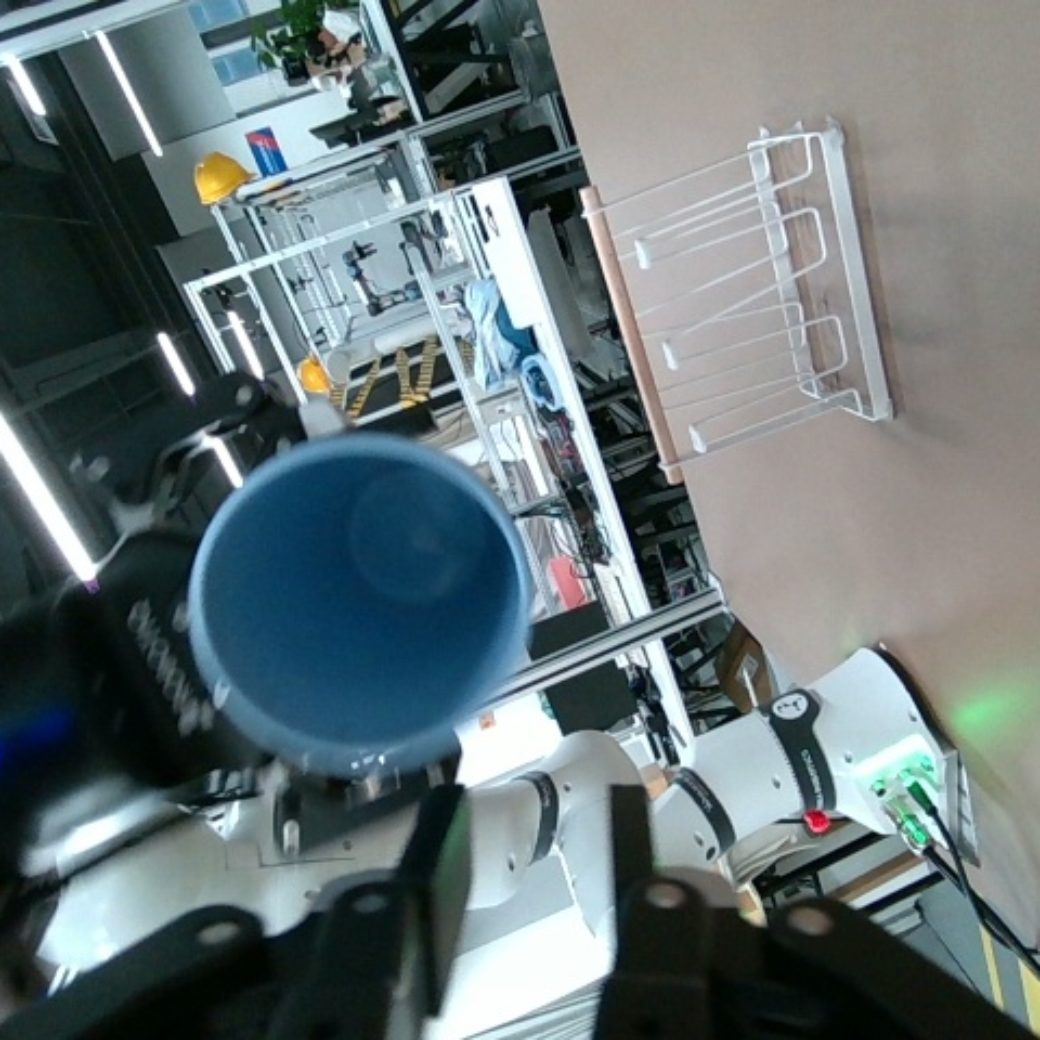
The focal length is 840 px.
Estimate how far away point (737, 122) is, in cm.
76.6
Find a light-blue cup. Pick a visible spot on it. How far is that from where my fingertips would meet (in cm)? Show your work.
Where the fingertips would meet: at (535, 828), depth ≈ 16.4 cm
Light-blue cup: at (360, 583), depth ≈ 22.6 cm
Ahead = object depth - fingertip depth = 22.6 - 16.4 = 6.2 cm
Right of the fingertips ≈ -5.1 cm
Down from the fingertips ≈ -4.3 cm
Straight-line distance = sqrt(ahead^2 + right^2 + down^2) = sqrt(6.2^2 + (-5.1)^2 + (-4.3)^2) = 9.1 cm
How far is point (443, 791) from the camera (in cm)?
15.7
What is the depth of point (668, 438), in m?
0.88
